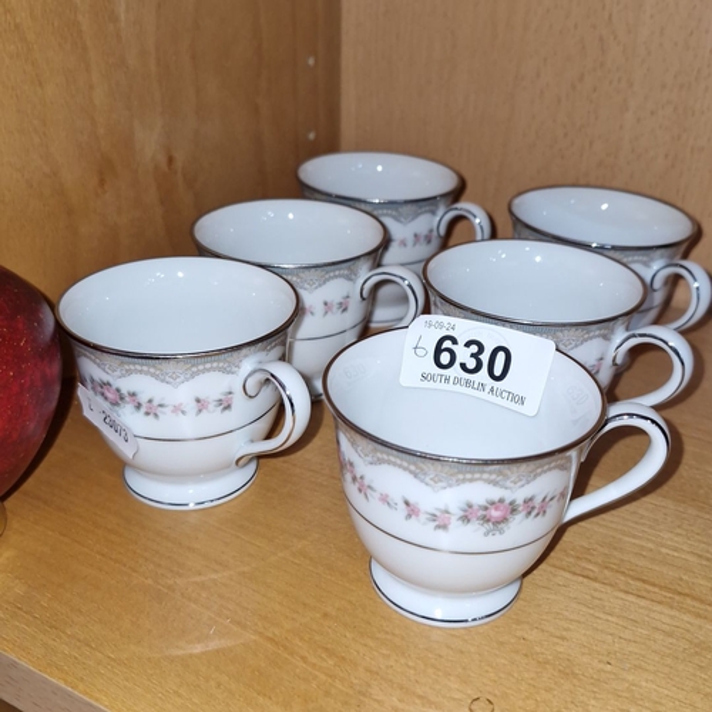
is the surface at (261, 248) nearer to camera compared to the auction label sticker near (477, 360)
True or false?

false

is the surface at (238, 61) nearer to camera compared to the cup pedestal foot near (442, 603)
True or false?

false

is the surface at (150, 164) nearer to camera compared to the surface at (574, 419)
True or false?

false

How far into the scene is the bone china teacup near (467, 477), counting from the camera (centimeters)? No need to be exact.

37

Tell me the distance between the cup pedestal foot near (442, 603) and the bone china teacup near (467, 477). Measure in centimeters. No need to be exact.

6

For this image, determine the depth of the cup rim near (450, 457). Measure in centimeters. No need to be exact.

37

Measure how far the cup rim near (450, 457) and the auction label sticker near (477, 360) are from each other. Measure in centimeters. No need to be exact.

6

Report the point-to-point distance between the surface at (574, 419) and the surface at (150, 164). Measure in centimeters. No need to be exact.

21

